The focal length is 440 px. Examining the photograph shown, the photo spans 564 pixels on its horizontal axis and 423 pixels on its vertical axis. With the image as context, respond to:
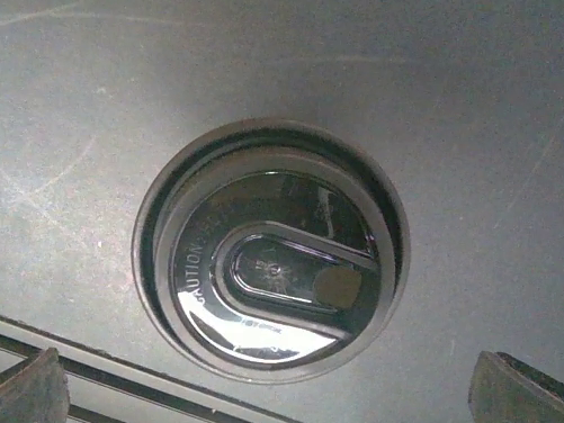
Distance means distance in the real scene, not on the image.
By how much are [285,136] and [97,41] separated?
148 millimetres

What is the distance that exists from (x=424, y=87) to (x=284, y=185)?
6.04 inches

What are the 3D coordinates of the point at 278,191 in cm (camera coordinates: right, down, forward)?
(-0.1, -0.5, 12.3)

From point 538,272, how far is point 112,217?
253 millimetres

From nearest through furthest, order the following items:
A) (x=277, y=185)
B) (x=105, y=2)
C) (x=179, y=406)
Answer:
(x=277, y=185) → (x=105, y=2) → (x=179, y=406)

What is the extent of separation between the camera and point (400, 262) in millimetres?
143

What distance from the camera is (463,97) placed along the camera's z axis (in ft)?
0.80

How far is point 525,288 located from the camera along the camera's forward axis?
27.2 centimetres

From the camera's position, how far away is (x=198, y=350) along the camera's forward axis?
13.1 cm

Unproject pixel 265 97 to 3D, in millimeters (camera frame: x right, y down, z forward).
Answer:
(-9, -61, 236)

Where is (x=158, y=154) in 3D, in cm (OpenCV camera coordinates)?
(-6.7, -3.1, 23.7)

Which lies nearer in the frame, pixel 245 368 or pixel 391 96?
pixel 245 368

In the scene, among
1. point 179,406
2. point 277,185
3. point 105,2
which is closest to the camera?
point 277,185

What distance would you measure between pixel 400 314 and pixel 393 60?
14.6cm

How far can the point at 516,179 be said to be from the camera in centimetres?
25.7

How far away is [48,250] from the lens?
0.795 feet

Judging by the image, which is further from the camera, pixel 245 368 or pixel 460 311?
pixel 460 311

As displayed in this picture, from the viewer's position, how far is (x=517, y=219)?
26.3cm

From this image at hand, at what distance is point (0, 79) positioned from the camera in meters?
0.22

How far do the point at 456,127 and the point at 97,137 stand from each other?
0.20m

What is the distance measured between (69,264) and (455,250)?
225 mm

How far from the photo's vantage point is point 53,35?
22.0 cm
